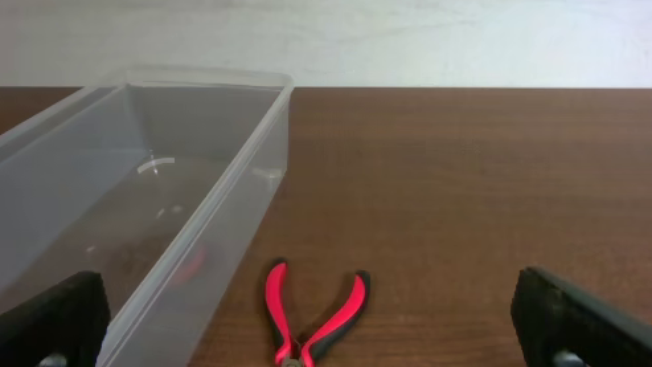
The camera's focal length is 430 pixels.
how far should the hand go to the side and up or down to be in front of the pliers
0.012 meters to the right and 0.153 meters down, then it's aligned.
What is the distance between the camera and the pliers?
Roughly 0.269 meters from the viewpoint.
